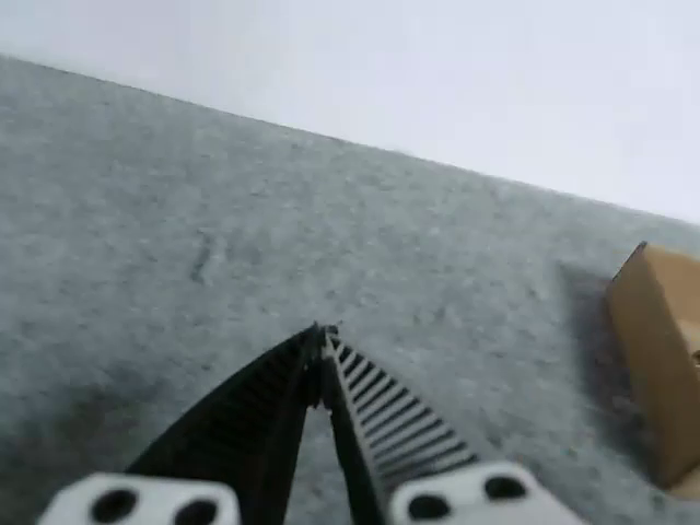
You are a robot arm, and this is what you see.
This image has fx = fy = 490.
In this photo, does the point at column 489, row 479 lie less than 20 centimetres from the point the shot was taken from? Yep.
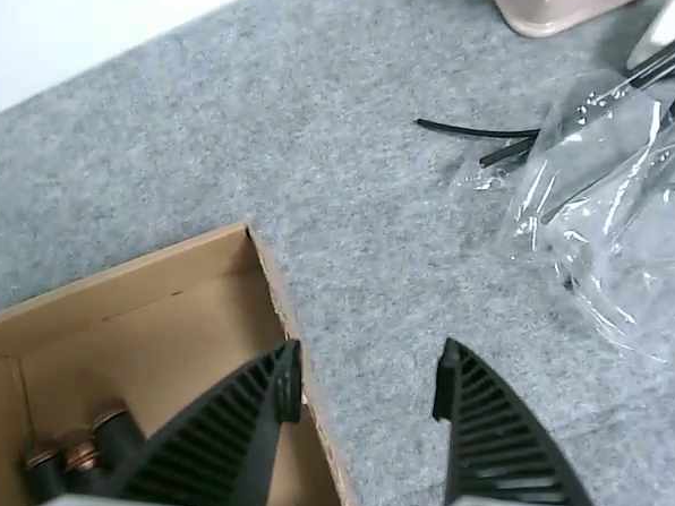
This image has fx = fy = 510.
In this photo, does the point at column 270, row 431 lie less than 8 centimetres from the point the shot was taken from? Nope.
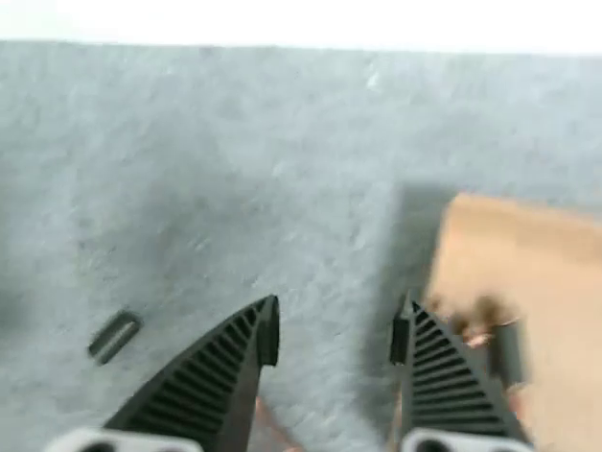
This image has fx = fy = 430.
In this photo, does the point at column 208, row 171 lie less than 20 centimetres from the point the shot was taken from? Nope.
